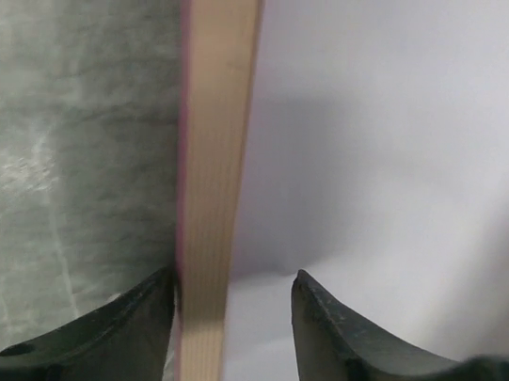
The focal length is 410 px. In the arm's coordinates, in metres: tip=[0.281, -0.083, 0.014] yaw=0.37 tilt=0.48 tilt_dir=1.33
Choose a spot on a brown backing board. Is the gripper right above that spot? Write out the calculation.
Brown backing board: pixel (223, 23)
Going straight down, the gripper lands at: (229, 272)
Offset right in the picture ≈ -0.003 m
Offset up in the picture ≈ 0.083 m
Picture right, in the arm's axes = (cos(yaw), sin(yaw)) = (cos(0.37), sin(0.37)) = (0.932, 0.362)
Picture up, in the arm's axes = (-sin(yaw), cos(yaw)) = (-0.362, 0.932)
Move = offset right * picture right + offset up * picture up = -0.003 * (0.932, 0.362) + 0.083 * (-0.362, 0.932) = (-0.033, 0.076) m
New position = tip + move = (0.281, -0.083) + (-0.033, 0.076) = (0.248, -0.007) m
Length of the move = sqrt((-0.033)^2 + 0.076^2) = 0.083 m
Lined up (within 0.02 m)? 0.083 >= 0.02, so no
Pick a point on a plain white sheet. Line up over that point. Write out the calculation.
Plain white sheet: pixel (447, 168)
Going straight down, the gripper lands at: (229, 272)
Offset right in the picture ≈ 0.085 m
Offset up in the picture ≈ 0.034 m
Picture right, in the arm's axes = (cos(yaw), sin(yaw)) = (cos(0.37), sin(0.37)) = (0.932, 0.362)
Picture up, in the arm's axes = (-sin(yaw), cos(yaw)) = (-0.362, 0.932)
Move = offset right * picture right + offset up * picture up = 0.085 * (0.932, 0.362) + 0.034 * (-0.362, 0.932) = (0.067, 0.062) m
New position = tip + move = (0.281, -0.083) + (0.067, 0.062) = (0.348, -0.021) m
Length of the move = sqrt(0.067^2 + 0.062^2) = 0.091 m
Already lined up (within 0.02 m)? 0.091 >= 0.02, so no
